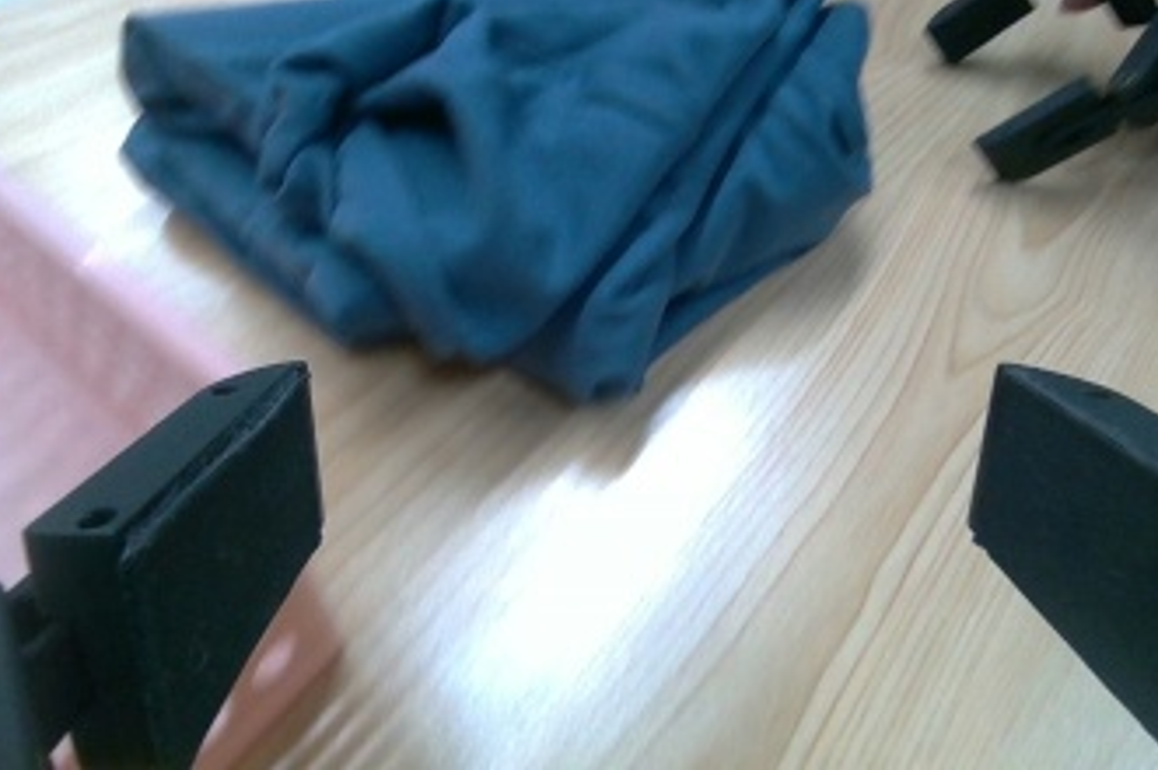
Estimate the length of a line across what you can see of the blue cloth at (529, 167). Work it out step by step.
True span: about 23.5 cm
Endpoints: (149, 184), (866, 153)
Apparent span = sqrt((866 - 149)^2 + (184 - 153)^2) = 718 px
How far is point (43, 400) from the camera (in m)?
0.216
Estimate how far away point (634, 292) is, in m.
0.192
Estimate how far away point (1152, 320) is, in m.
0.234
